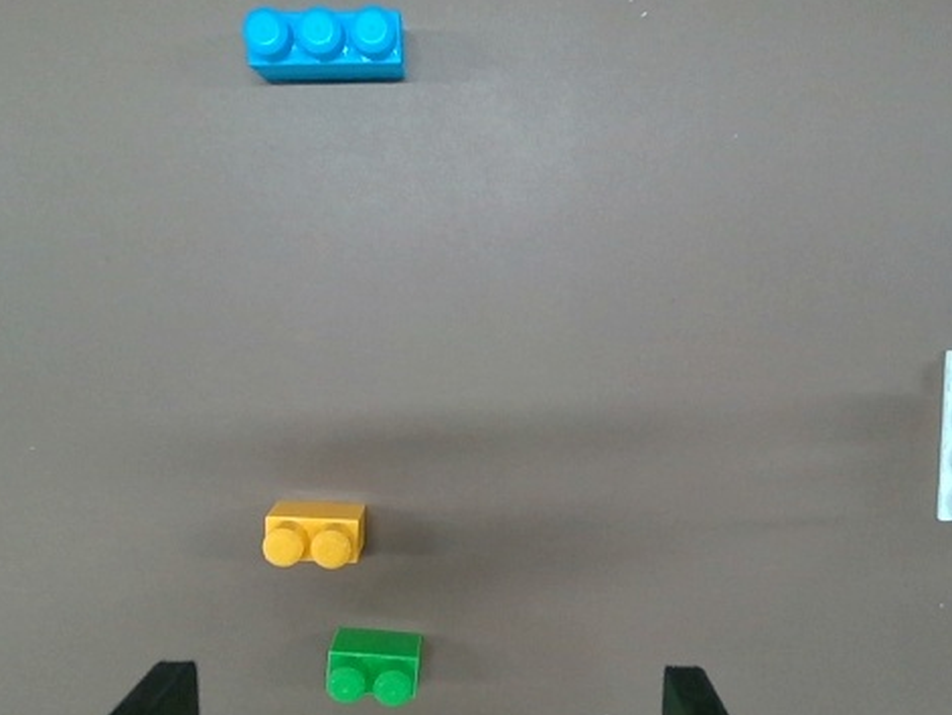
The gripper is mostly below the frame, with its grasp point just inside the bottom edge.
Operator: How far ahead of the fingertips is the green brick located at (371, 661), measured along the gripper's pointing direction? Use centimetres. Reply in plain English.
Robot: Along where the gripper points, the separation between its tips and the green brick located at (371, 661) is 36.2cm.
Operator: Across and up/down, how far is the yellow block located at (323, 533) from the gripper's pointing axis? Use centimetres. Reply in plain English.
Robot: In the gripper's own frame, pointing the fingers straight at the yellow block located at (323, 533) calls for a shift of 9.7cm to the left and 6.6cm down.
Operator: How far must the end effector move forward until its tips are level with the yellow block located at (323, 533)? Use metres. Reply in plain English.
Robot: The gripper's remaining advance to be level with the yellow block located at (323, 533) is 0.349m.
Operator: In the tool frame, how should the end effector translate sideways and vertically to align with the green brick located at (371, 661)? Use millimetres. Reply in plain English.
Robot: The alignment correction needed for the green brick located at (371, 661) in the tool frame is 68mm to the left and 160mm down.
